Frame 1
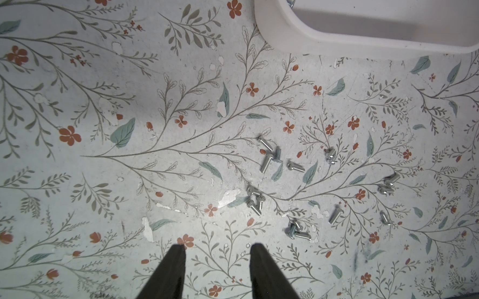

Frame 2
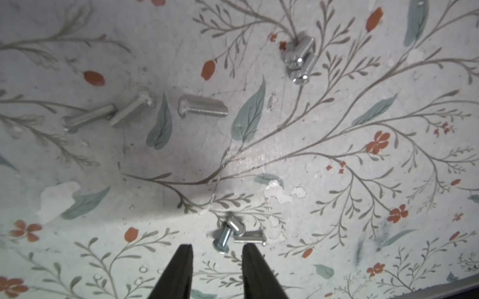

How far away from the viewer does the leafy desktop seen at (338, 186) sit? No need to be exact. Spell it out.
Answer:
Thirteen centimetres.
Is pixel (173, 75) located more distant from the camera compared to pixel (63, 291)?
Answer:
No.
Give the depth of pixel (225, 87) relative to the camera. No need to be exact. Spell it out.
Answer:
Nine centimetres.
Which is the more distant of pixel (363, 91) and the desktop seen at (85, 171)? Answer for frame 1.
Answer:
Pixel (363, 91).
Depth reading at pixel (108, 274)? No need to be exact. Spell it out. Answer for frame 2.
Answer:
Eleven centimetres.
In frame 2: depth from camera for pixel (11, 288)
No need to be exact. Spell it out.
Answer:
Ten centimetres.
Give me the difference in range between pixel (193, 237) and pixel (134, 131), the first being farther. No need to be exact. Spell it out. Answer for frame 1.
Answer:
Three centimetres.
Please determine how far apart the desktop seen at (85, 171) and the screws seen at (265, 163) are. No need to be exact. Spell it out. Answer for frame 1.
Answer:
Nineteen centimetres.
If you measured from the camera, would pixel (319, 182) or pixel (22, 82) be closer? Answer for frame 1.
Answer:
Pixel (22, 82).
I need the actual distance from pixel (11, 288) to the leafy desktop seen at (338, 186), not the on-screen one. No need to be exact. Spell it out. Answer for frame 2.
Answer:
Twenty-two centimetres.
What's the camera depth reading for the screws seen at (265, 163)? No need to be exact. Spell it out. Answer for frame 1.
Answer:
Twenty-two centimetres.
